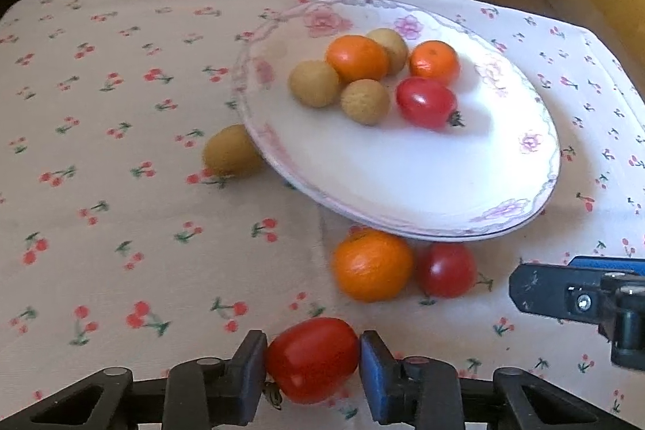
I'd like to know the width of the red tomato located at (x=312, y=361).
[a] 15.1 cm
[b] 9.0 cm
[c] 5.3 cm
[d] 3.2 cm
d
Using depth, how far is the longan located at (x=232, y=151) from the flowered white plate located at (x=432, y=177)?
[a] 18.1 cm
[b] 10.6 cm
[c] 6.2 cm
b
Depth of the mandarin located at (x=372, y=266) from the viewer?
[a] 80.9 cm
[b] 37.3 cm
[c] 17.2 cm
c
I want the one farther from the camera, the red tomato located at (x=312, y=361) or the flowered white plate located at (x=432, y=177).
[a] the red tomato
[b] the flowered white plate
b
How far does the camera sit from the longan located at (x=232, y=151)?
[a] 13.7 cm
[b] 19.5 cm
b
